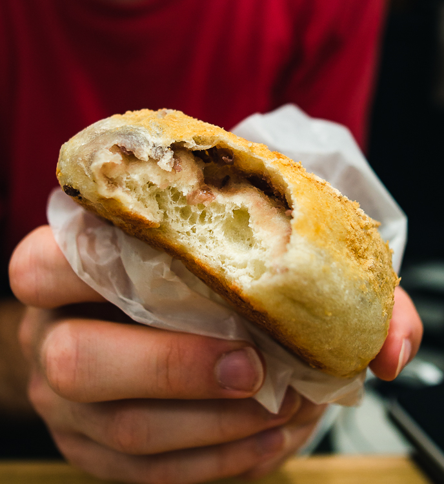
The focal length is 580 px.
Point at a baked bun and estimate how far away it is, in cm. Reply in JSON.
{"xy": [242, 228], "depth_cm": 14.5}
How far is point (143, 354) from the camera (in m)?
0.171
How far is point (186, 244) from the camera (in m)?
0.145
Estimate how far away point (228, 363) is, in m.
0.169
